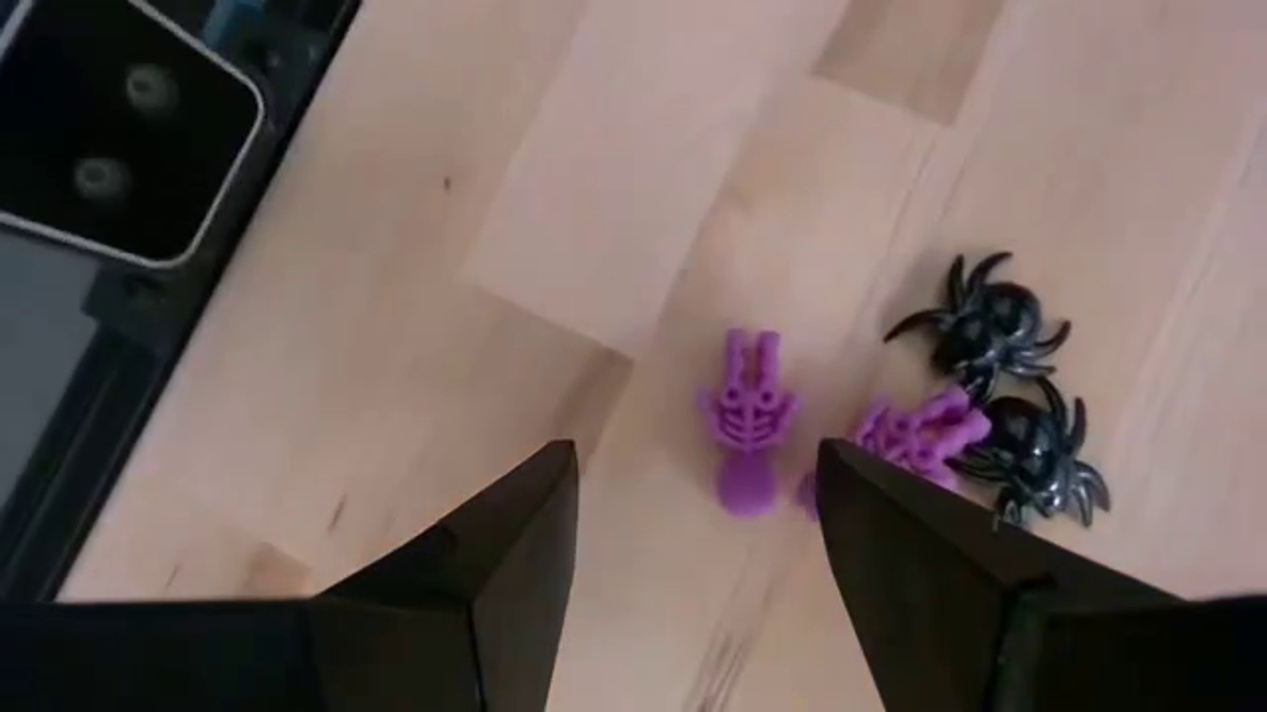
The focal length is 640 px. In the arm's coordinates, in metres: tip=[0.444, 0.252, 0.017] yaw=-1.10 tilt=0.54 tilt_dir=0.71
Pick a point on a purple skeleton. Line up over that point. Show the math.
Purple skeleton: pixel (749, 420)
Going straight down, the gripper lands at: (711, 463)
Gap right in the image: about 0.008 m
Gap up in the image: about 0.008 m
Image right, in the arm's axes = (cos(yaw), sin(yaw)) = (cos(-1.10), sin(-1.10)) = (0.454, -0.891)
Image up, in the arm's axes = (-sin(yaw), cos(yaw)) = (0.891, 0.454)
Move = gap right * image right + gap up * image up = 0.008 * (0.454, -0.891) + 0.008 * (0.891, 0.454) = (0.011, -0.003) m
Target = tip + move = (0.444, 0.252) + (0.011, -0.003) = (0.455, 0.249) m
Distance to move = sqrt(0.011^2 + (-0.003)^2) = 0.011 m
Lined up before moving (within 0.02 m)? 0.011 < 0.02, so yes
